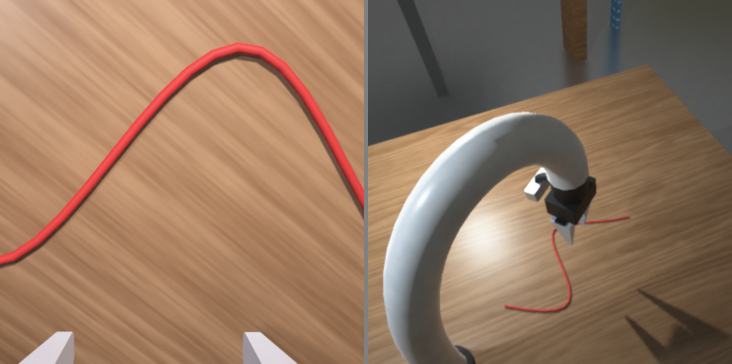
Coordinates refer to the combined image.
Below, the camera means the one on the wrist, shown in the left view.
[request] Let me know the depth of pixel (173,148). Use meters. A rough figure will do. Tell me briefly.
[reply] Roughly 0.23 m from the viewpoint.
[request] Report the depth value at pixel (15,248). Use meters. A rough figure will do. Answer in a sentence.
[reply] Pixel (15,248) sits about 0.24 m away.
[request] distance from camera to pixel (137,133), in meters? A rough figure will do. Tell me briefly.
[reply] 0.23 m.
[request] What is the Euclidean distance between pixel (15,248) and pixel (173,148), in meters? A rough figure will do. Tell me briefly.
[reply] Approximately 0.10 m.
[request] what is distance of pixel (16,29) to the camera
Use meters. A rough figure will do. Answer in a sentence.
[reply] I'd estimate 0.22 m.
